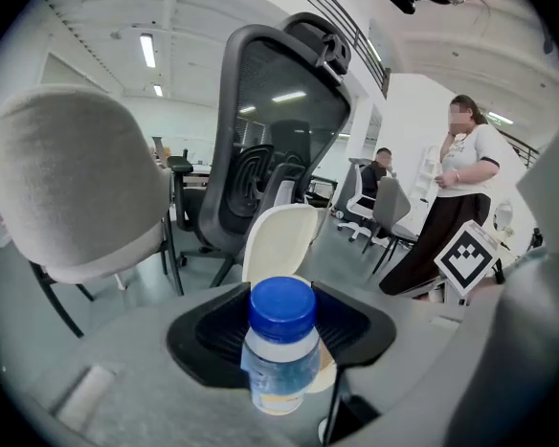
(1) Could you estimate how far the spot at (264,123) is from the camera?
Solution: About 34.3 cm.
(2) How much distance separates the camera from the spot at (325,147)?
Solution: About 53.4 cm.
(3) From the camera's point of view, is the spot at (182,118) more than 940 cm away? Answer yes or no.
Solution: No.
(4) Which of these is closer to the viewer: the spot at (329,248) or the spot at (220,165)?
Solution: The spot at (220,165).
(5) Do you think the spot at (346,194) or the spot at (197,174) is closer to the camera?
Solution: The spot at (197,174).
